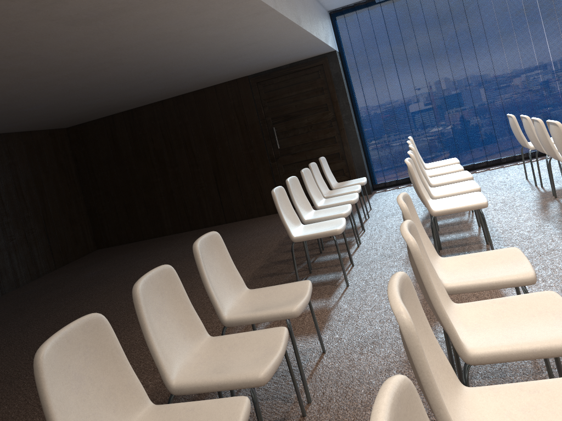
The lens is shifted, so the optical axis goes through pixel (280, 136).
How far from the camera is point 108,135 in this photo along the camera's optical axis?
30.0 ft

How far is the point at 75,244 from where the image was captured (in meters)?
8.88

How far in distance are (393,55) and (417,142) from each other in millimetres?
1482

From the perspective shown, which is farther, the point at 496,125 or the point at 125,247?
the point at 125,247

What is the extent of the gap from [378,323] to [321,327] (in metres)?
0.41

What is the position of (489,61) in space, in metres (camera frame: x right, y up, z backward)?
(3.29, 1.18, -7.57)

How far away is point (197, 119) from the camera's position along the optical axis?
28.4 feet

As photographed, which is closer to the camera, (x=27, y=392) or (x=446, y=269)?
(x=446, y=269)

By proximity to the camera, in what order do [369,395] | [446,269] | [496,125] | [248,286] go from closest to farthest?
[369,395]
[446,269]
[248,286]
[496,125]

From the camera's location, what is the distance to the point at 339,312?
3495 millimetres

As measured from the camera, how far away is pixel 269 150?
329 inches

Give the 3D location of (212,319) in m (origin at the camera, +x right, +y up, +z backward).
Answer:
(-0.57, -1.52, -4.00)

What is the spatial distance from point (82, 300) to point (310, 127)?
4.33 metres

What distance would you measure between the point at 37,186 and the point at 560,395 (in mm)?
8607

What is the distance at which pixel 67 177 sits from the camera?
29.8 feet

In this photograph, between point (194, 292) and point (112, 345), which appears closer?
point (112, 345)

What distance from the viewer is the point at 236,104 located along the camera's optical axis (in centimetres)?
845

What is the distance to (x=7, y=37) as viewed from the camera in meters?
3.30

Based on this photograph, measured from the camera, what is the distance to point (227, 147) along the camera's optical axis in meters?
8.55

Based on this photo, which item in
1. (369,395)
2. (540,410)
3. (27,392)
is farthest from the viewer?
(27,392)

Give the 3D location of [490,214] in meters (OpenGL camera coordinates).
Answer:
(2.21, -0.82, -5.06)

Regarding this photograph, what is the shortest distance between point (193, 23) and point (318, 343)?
8.91 ft

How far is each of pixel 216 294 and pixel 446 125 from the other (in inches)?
239
